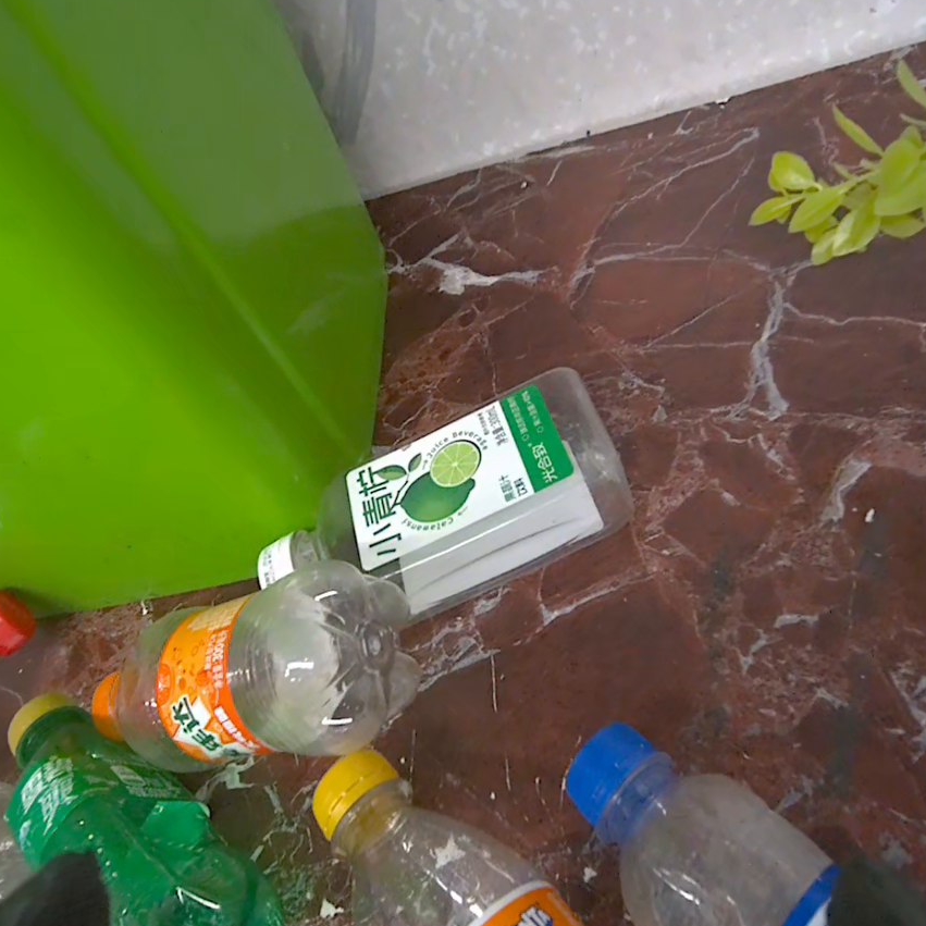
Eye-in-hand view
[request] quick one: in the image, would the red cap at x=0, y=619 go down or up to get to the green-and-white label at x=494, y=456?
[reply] up
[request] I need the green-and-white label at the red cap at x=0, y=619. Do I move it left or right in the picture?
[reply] left
